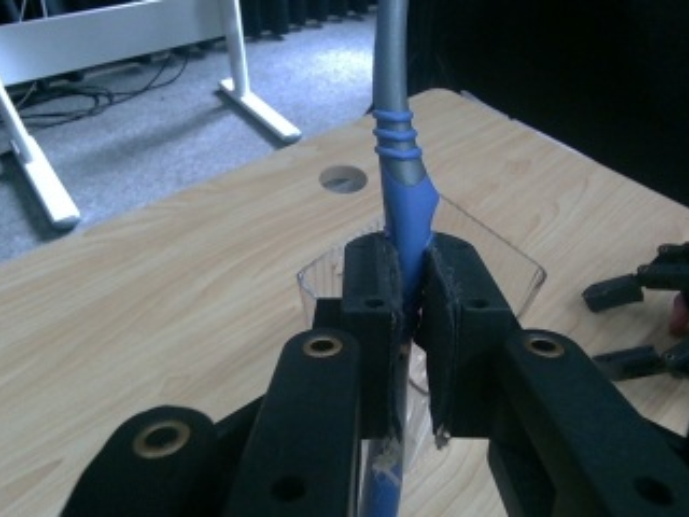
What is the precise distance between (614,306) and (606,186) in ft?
0.62

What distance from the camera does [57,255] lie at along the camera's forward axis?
401 millimetres

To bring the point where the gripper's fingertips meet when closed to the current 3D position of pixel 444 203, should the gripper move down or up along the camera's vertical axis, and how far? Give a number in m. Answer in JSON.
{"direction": "up", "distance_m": 0.036}

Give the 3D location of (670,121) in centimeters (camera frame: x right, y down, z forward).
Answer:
(79.4, -33.3, 109.9)

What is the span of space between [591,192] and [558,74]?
3.185ft

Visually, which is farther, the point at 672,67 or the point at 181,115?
the point at 181,115

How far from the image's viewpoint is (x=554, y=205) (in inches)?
18.34

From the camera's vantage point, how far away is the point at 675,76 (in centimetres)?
105.5

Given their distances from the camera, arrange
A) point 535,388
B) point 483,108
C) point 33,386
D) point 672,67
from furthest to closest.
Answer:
1. point 672,67
2. point 483,108
3. point 33,386
4. point 535,388

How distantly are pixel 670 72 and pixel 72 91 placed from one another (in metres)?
1.97

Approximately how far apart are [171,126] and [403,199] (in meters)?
1.75

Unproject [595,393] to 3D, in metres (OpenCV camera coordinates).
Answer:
(0.034, 0.018, 0.061)

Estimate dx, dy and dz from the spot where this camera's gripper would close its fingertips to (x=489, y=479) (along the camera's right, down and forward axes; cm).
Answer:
(7.4, 13.1, 16.7)

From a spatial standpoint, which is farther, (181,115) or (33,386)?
(181,115)

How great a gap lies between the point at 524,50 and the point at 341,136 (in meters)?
1.05

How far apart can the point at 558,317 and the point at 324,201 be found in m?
0.24

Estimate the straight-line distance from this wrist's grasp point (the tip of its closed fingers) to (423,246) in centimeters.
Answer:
1.1

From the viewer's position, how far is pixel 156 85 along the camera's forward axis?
1.87 metres

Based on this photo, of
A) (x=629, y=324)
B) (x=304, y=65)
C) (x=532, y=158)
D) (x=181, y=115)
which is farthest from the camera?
(x=304, y=65)

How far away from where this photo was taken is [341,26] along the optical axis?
237.1 cm

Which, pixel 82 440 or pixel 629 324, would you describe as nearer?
pixel 82 440

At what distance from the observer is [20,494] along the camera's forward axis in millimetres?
270

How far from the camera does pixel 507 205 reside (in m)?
0.46

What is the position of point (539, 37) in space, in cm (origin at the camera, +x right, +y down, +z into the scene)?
(54.5, -61.7, 127.9)

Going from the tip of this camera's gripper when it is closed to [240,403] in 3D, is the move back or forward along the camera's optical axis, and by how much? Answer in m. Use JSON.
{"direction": "forward", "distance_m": 0.200}

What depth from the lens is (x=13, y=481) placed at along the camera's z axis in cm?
27.5

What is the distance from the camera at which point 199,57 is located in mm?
2066
